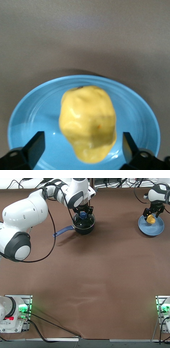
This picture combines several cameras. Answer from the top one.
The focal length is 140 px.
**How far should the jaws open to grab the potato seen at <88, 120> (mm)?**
around 60 millimetres

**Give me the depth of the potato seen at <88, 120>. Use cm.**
around 13.1 centimetres

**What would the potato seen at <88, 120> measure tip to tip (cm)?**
around 8.6 centimetres

